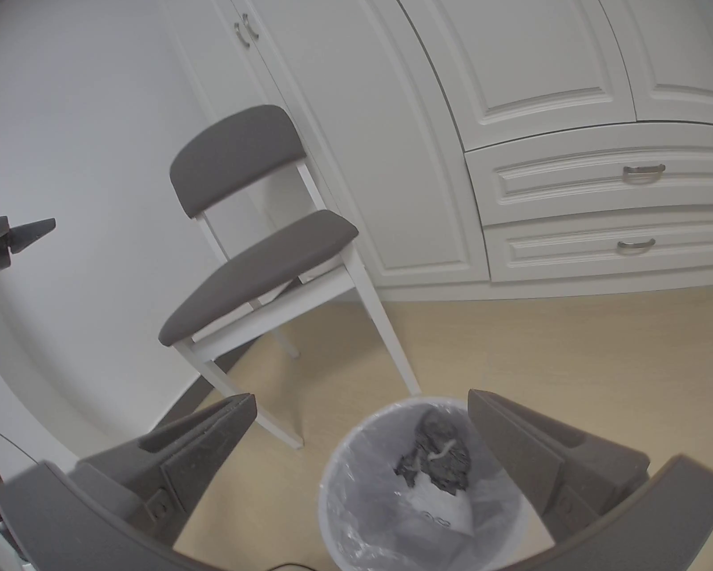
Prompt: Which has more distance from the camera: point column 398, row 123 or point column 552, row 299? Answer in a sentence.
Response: Point column 552, row 299 sits farther back.

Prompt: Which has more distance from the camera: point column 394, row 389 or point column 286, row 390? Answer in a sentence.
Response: Point column 286, row 390 sits farther back.

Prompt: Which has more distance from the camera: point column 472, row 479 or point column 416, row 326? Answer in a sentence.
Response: Point column 416, row 326 sits farther back.

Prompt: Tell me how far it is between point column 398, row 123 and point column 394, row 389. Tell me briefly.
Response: Best guess: 65.0cm.

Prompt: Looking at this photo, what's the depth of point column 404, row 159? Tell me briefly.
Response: Maybe 51.7cm.

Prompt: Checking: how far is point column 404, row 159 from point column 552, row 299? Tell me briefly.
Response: 56.5cm or so.

